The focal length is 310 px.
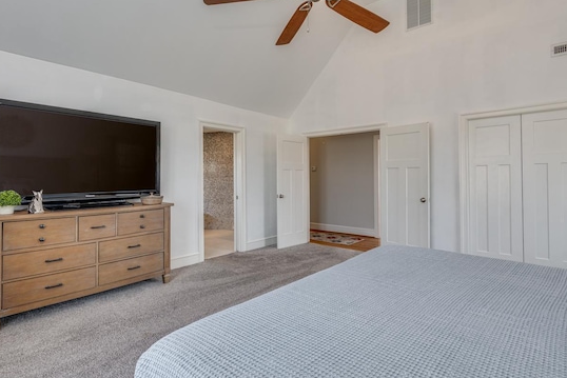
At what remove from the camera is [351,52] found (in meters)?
4.88

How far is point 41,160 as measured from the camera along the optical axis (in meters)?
2.84

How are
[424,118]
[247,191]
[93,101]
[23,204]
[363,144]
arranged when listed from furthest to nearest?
1. [363,144]
2. [247,191]
3. [424,118]
4. [93,101]
5. [23,204]

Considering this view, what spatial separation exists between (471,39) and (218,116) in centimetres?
351

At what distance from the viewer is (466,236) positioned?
3.89 metres

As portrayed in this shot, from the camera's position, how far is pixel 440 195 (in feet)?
13.4

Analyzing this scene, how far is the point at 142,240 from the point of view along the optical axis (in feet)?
10.9

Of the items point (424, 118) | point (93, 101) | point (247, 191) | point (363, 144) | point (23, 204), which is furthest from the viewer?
point (363, 144)

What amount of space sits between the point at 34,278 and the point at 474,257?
335 centimetres

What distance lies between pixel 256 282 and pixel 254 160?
2.29 meters

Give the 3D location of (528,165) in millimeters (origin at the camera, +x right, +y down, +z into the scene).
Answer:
(2757, -265, 3490)

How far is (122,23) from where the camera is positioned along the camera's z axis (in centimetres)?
304

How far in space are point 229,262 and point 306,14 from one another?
3.24 meters

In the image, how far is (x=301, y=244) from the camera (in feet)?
18.3

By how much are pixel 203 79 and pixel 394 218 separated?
10.7 ft

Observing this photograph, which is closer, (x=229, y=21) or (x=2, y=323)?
(x=2, y=323)

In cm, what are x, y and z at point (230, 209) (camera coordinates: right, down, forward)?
(-121, 45, 716)

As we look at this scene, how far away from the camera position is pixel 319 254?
16.1 feet

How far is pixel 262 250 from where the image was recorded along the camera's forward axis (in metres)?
5.19

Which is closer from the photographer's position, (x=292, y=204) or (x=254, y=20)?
(x=254, y=20)

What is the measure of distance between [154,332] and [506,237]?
12.6 feet

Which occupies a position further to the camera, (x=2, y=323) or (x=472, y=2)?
(x=472, y=2)

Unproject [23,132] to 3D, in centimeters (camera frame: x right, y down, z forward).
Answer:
(-226, -50, 273)
